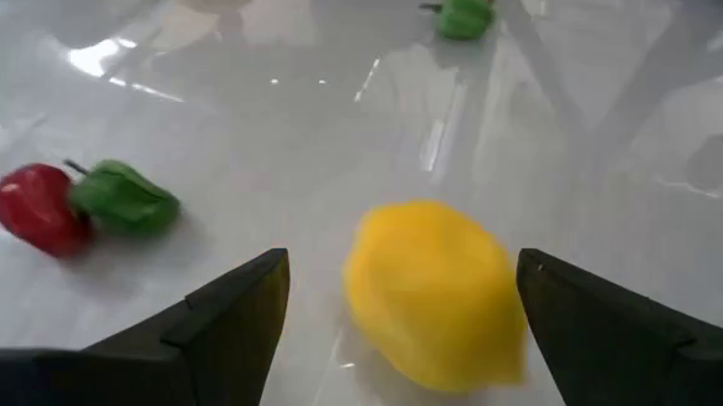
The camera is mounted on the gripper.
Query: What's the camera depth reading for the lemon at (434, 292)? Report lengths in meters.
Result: 0.113
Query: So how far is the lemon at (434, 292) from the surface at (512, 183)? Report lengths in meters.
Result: 0.112
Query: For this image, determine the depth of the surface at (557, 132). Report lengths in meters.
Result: 0.229
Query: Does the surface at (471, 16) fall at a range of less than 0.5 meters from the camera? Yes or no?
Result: yes
